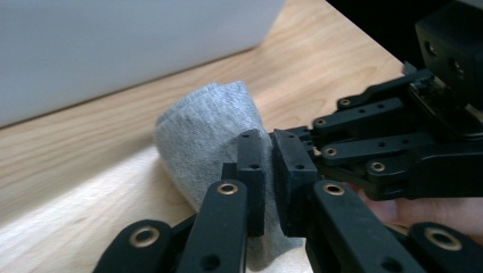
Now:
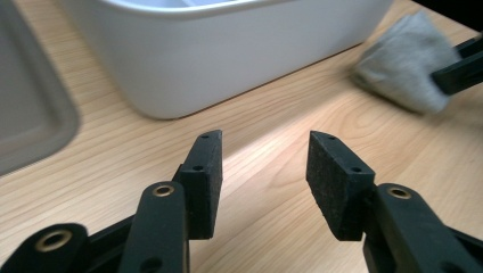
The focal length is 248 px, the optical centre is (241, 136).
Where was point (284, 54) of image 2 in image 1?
[78, 67]
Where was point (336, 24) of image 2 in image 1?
[187, 25]
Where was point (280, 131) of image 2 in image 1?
[54, 199]
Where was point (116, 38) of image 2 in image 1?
out of view
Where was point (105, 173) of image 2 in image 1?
out of view
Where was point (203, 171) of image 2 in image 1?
on the gripper
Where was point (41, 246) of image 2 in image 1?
on the gripper
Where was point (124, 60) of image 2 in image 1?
out of view
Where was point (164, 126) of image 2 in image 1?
out of view
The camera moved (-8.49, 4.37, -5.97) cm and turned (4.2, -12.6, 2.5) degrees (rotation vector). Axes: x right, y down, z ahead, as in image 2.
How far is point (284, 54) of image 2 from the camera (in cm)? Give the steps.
In image 1: (78, 67)
Lens distortion: small
With the camera's turn undone = (78, 67) rotated by (-4.2, 12.6, -2.5) degrees = (147, 98)
Shift in x = 147 − 284 = -137 px
Pixels from centre = 147 − 241 = -94 px
Depth = (focal length × move right − pixels from centre × move ahead) ÷ shift = (248 × (-8.49) − (-94) × (-5.97)) ÷ (-137) = (-2105.52 − 561.18) ÷ (-137) = -2666.7 ÷ (-137) = 19.5 cm
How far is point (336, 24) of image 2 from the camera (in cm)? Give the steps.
In image 1: (187, 25)
Lens distortion: small
With the camera's turn undone = (187, 25) rotated by (-4.2, 12.6, -2.5) degrees = (239, 50)
Shift in x = 239 − 336 = -97 px
Pixels from centre = 239 − 241 = -2 px
Depth = (focal length × move right − pixels from centre × move ahead) ÷ shift = (248 × (-8.49) − (-2) × (-5.97)) ÷ (-97) = (-2105.52 − 11.94) ÷ (-97) = -2117.46 ÷ (-97) = 21.8 cm
